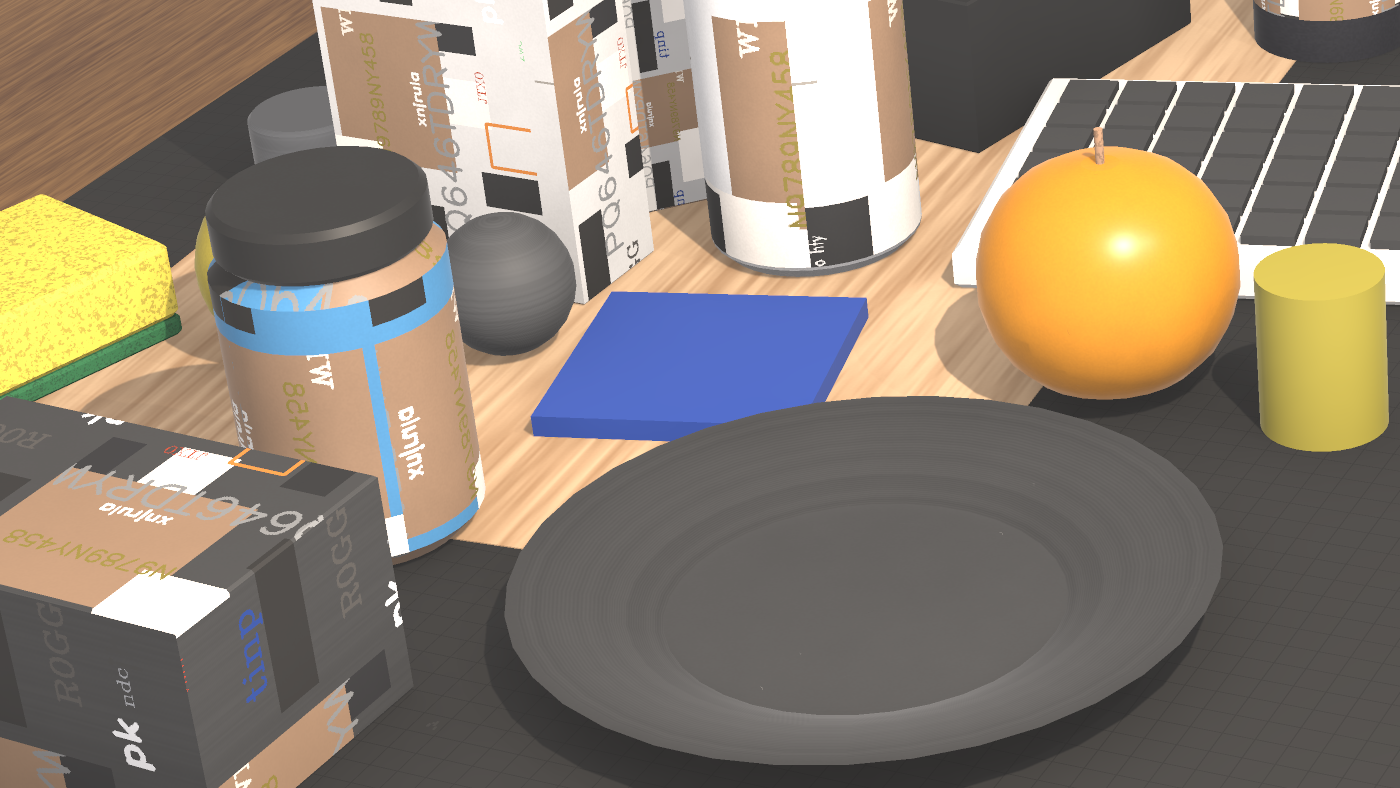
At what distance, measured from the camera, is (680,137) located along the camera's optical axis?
1.175 m

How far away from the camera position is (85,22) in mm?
3386

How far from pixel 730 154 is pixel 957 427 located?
0.151 metres

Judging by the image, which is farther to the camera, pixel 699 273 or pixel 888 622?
pixel 699 273

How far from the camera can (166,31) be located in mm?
3343

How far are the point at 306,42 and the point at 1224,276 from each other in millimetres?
457

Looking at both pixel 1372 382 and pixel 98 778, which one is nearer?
pixel 98 778

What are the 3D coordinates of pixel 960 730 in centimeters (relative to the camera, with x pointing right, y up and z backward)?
(6.2, -7.9, -87.0)

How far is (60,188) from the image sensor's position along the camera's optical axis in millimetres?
3048

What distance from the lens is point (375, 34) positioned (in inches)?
44.23

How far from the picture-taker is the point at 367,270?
37.66 inches

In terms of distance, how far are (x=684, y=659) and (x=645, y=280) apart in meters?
0.232

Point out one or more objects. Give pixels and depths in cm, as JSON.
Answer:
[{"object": "jar", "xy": [348, 331], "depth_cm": 95.9}, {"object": "cylinder", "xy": [1321, 346], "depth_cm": 98.3}]

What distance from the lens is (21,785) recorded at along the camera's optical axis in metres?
0.914

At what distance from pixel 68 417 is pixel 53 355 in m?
0.155

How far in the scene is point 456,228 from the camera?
114.2 cm

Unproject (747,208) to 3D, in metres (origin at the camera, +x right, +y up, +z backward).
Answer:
(0.014, 0.056, -1.121)

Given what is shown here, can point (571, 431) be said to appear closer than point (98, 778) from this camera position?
No
